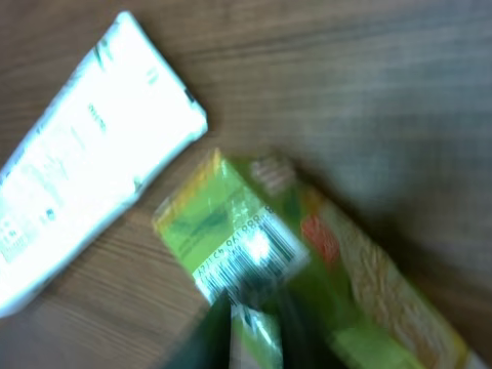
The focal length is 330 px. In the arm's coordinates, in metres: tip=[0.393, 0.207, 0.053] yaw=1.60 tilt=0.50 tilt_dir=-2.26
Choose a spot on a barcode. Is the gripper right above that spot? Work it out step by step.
Barcode: pixel (260, 255)
Spot straight below the gripper: (256, 301)
Gap right in the image: about 0.001 m
Gap up in the image: about 0.014 m
Image right, in the arm's axes = (cos(yaw), sin(yaw)) = (cos(1.60), sin(1.60)) = (-0.029, 1.000)
Image up, in the arm's axes = (-sin(yaw), cos(yaw)) = (-1.000, -0.029)
Move = gap right * image right + gap up * image up = 0.001 * (-0.029, 1.000) + 0.014 * (-1.000, -0.029) = (-0.014, 0.001) m
Target = tip + move = (0.393, 0.207) + (-0.014, 0.001) = (0.379, 0.208) m
Distance to move = sqrt((-0.014)^2 + 0.001^2) = 0.014 m
Lined up (within 0.02 m)? 0.014 < 0.02, so yes
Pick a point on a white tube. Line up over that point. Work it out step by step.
White tube: pixel (124, 117)
Spot straight below the gripper: (256, 301)
Gap right in the image: about -0.085 m
Gap up in the image: about 0.059 m
Image right, in the arm's axes = (cos(yaw), sin(yaw)) = (cos(1.60), sin(1.60)) = (-0.029, 1.000)
Image up, in the arm's axes = (-sin(yaw), cos(yaw)) = (-1.000, -0.029)
Move = gap right * image right + gap up * image up = -0.085 * (-0.029, 1.000) + 0.059 * (-1.000, -0.029) = (-0.057, -0.087) m
Target = tip + move = (0.393, 0.207) + (-0.057, -0.087) = (0.336, 0.120) m
Distance to move = sqrt((-0.057)^2 + (-0.087)^2) = 0.104 m
Lined up before moving (within 0.02 m)? 0.104 >= 0.02, so no
